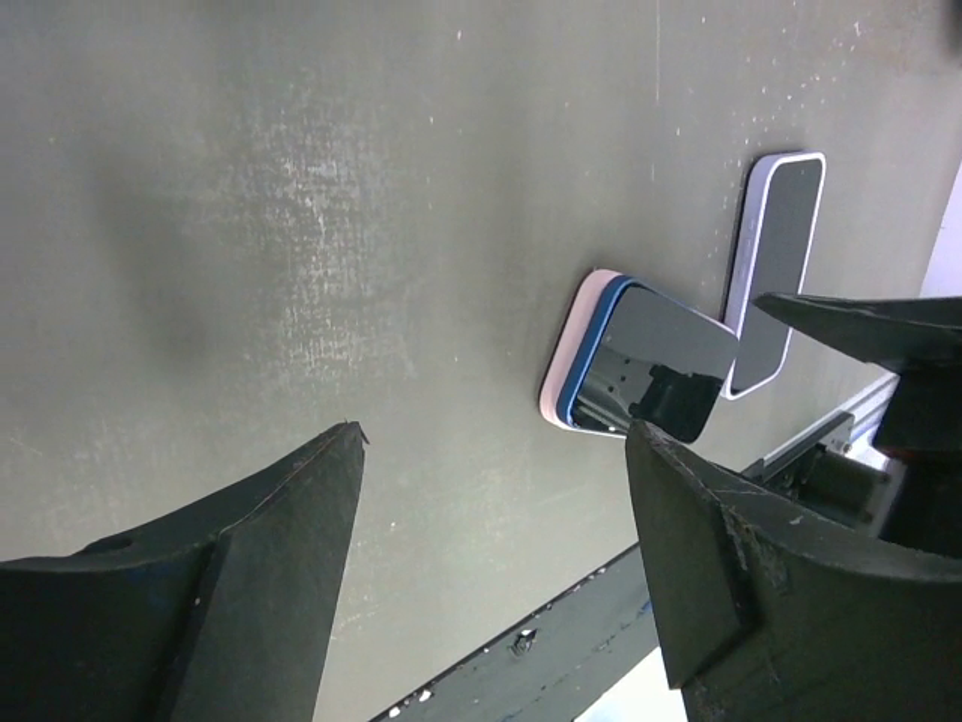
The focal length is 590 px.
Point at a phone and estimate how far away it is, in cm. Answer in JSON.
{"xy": [783, 194], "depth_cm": 33.7}
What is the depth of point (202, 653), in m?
0.070
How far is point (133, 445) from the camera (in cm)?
16.3
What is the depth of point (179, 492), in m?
0.176
